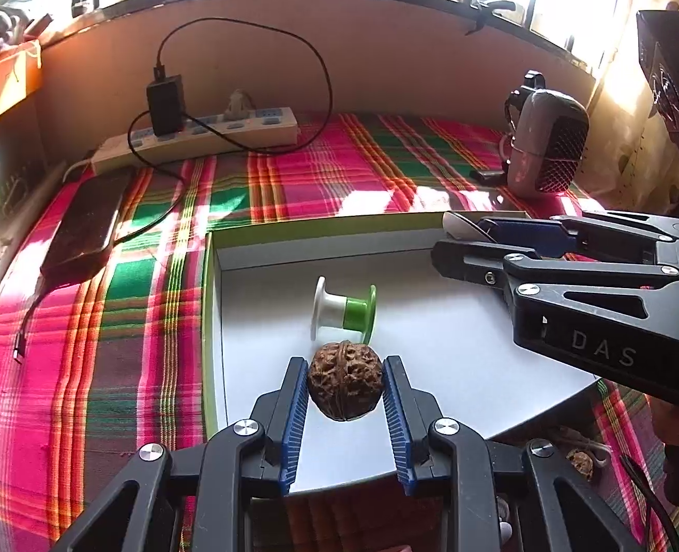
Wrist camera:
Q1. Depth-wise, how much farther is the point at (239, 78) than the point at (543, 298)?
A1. approx. 29.3 cm

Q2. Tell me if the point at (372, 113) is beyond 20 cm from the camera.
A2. yes

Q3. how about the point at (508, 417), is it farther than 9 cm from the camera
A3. yes

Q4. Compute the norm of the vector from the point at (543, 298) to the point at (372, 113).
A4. approx. 46.0 cm

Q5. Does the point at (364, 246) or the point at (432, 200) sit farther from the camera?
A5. the point at (432, 200)

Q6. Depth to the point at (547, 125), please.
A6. approx. 24.6 cm

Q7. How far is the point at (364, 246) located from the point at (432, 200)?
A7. approx. 10.9 cm

